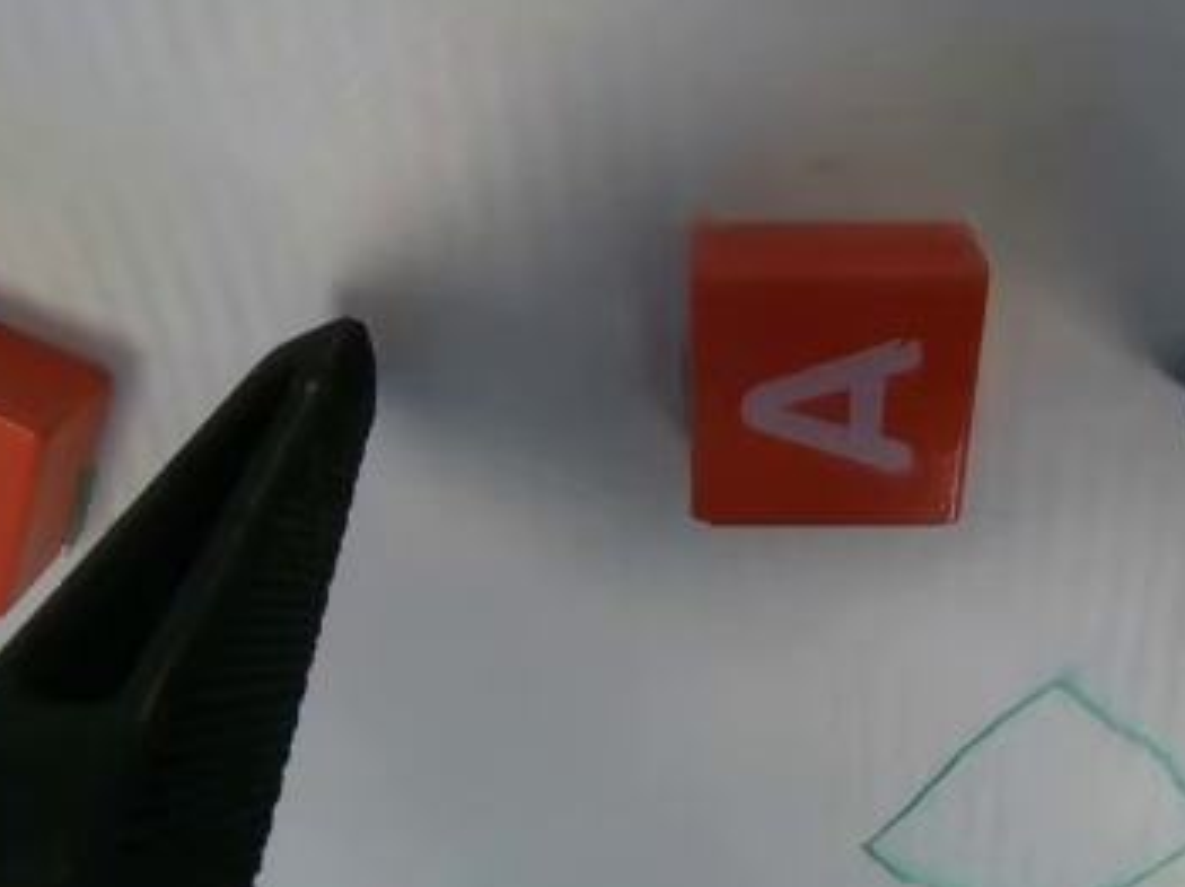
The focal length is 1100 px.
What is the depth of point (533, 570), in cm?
14.0
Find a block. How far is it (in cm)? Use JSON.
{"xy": [834, 374], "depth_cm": 10.8}
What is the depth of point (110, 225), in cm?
11.9
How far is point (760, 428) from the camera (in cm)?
11.1
